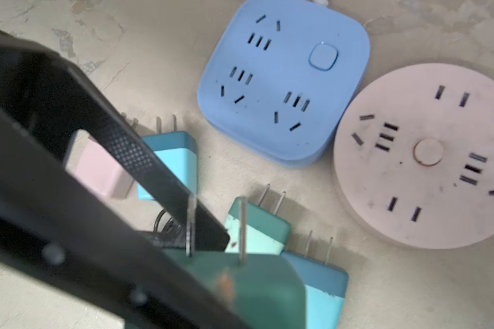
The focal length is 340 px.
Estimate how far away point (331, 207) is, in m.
0.23
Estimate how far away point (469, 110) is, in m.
0.19
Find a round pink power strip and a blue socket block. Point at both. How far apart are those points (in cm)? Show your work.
Round pink power strip: pixel (435, 147), depth: about 18.9 cm
Blue socket block: pixel (288, 63), depth: about 22.2 cm
Offset in the image plane: about 9.2 cm
Depth offset = 22.2 - 18.9 = 3.3 cm
Straight-line distance = sqrt(offset in the image plane^2 + depth offset^2) = sqrt(9.2^2 + 3.3^2) = 9.8 cm
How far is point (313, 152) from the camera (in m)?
0.21
